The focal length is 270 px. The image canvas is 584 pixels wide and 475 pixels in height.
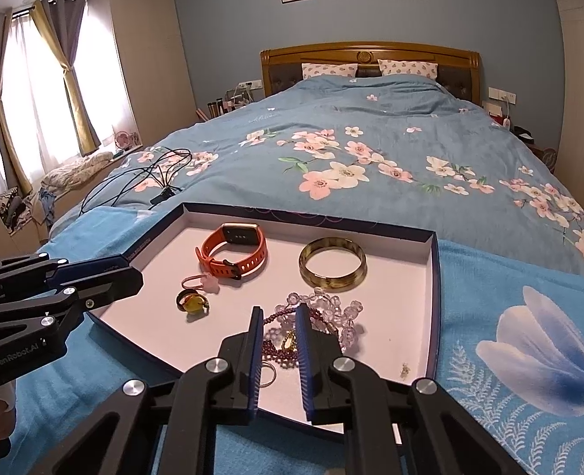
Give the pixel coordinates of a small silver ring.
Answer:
(267, 377)

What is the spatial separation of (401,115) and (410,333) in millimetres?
1233

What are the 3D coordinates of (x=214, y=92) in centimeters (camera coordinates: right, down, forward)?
(-79.1, -152.9, 246.4)

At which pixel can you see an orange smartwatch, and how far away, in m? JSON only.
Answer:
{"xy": [234, 249], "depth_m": 0.285}

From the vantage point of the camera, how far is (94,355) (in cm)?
18.2

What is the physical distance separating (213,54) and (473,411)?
298.1cm

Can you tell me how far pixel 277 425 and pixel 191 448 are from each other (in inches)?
4.71

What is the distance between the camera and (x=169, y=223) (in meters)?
0.312

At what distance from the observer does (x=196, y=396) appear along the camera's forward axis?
6.0 cm

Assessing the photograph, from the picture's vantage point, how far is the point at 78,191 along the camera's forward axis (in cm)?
161.3

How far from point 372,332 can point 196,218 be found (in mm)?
251

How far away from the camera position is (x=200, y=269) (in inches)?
10.43

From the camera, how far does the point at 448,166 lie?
0.654 metres

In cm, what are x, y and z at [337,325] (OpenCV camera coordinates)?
(3.4, 6.5, 19.2)

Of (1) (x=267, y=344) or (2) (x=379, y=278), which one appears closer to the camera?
(1) (x=267, y=344)

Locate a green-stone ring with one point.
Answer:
[193,302]

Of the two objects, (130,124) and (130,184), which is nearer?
(130,184)

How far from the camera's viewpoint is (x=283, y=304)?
219mm

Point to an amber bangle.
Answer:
[333, 263]

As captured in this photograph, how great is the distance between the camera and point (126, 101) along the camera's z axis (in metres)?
1.876
